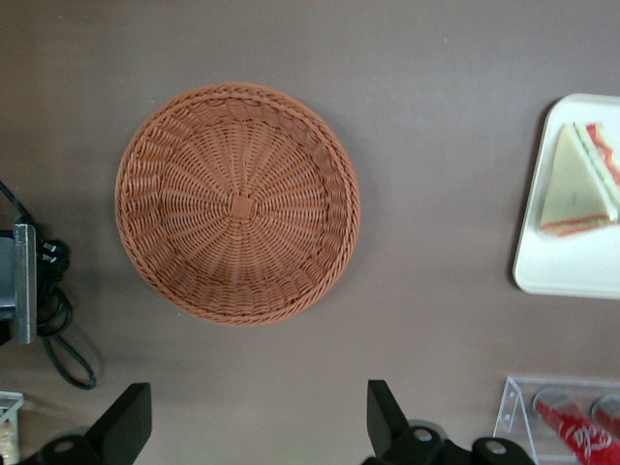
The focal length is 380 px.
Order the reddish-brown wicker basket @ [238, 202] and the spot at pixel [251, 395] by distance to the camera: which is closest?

the reddish-brown wicker basket @ [238, 202]

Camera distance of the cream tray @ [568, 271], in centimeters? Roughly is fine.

approximately 53 cm

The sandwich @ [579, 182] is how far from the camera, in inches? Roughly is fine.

approximately 18 in

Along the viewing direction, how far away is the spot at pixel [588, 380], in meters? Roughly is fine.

approximately 0.57 m

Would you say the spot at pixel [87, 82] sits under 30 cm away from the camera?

no

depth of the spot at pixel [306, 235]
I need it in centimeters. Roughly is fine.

approximately 50 cm

